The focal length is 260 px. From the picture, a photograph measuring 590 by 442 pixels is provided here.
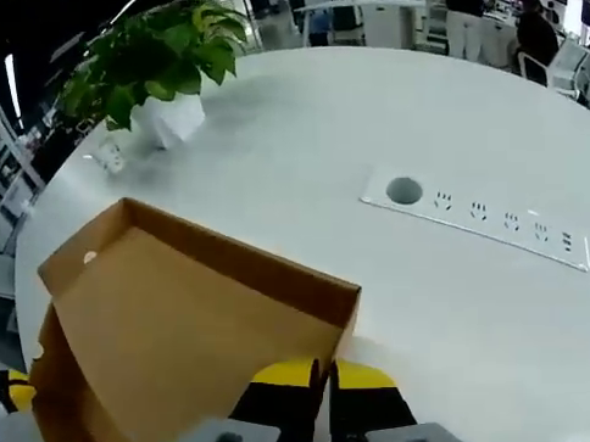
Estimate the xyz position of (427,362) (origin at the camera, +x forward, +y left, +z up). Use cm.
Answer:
(15.8, -10.0, -10.9)

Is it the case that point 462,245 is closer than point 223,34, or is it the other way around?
point 462,245

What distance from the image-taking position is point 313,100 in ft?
1.464

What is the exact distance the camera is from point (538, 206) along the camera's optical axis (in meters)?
0.204

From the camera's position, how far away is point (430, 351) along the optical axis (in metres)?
0.163

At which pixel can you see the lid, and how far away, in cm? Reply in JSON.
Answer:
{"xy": [179, 326], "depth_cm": 16.7}

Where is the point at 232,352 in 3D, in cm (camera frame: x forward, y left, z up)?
(15.0, 4.3, -8.5)

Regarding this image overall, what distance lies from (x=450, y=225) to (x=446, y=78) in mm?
418

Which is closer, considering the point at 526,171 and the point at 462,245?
the point at 462,245

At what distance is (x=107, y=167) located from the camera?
488 millimetres

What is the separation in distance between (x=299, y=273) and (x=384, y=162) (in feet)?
0.684

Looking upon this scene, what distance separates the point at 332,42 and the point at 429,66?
11.167 ft

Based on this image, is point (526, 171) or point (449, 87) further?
point (449, 87)

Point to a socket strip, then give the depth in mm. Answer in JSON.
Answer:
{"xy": [478, 217], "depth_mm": 221}

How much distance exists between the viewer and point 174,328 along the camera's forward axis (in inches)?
6.51

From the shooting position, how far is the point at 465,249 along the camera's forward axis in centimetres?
20.5

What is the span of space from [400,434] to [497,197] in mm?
286

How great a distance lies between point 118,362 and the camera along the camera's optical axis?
0.458ft

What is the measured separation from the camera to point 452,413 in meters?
0.125
